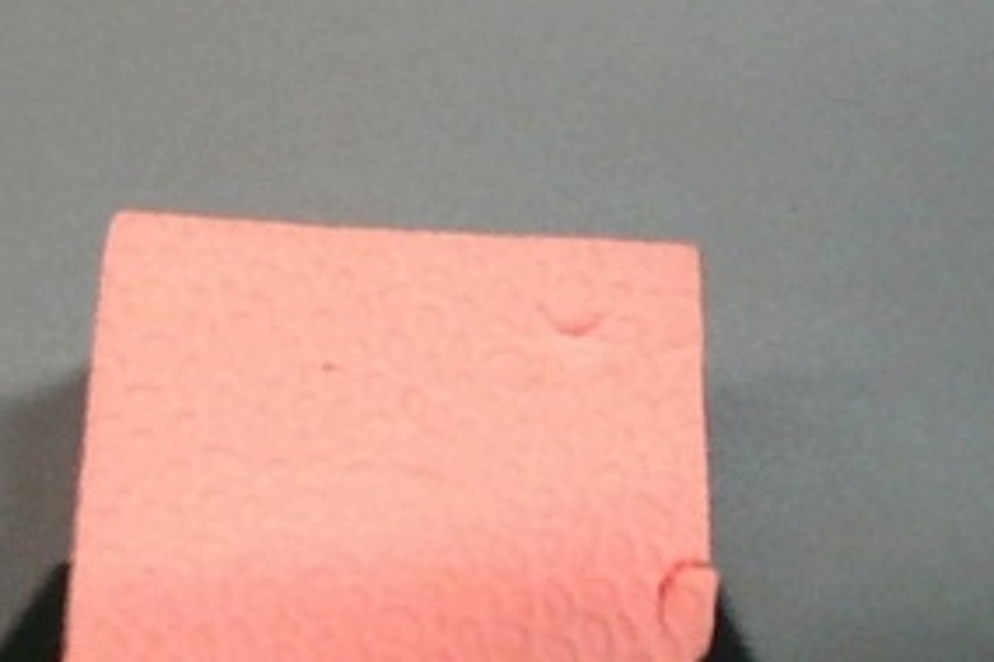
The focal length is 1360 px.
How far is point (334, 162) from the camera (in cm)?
19.6
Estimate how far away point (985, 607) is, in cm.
19.6
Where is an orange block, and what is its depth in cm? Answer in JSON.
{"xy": [386, 614], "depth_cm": 12.1}
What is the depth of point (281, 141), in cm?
19.6
